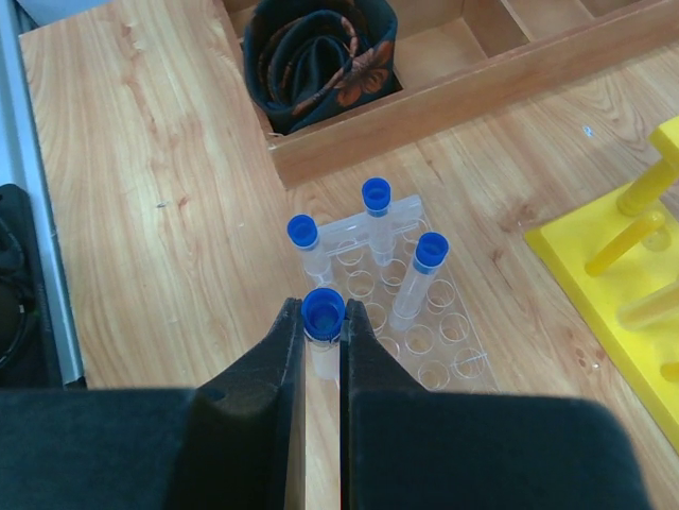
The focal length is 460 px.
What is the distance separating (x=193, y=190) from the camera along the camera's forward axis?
313mm

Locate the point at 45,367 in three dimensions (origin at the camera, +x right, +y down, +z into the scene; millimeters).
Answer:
(-173, 66, 269)

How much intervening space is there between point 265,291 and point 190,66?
0.643 feet

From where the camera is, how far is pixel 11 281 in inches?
11.04

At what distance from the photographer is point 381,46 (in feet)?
0.778

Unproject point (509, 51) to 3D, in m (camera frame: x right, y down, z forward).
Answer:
(0.102, -0.122, 0.269)

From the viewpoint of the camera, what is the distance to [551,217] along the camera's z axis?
11.06 inches

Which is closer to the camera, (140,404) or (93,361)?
(140,404)

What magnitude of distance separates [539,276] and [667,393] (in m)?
0.086

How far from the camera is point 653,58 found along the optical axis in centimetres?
31.4

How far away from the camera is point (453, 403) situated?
0.109 ft

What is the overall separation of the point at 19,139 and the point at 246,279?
21.8cm

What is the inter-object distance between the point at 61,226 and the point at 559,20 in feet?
1.264

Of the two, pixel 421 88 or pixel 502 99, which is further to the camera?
pixel 502 99

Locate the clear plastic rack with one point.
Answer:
[442, 351]

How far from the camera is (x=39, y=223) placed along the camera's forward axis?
315 mm

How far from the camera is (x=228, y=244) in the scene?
0.296m

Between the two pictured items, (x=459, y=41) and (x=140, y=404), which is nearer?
(x=140, y=404)
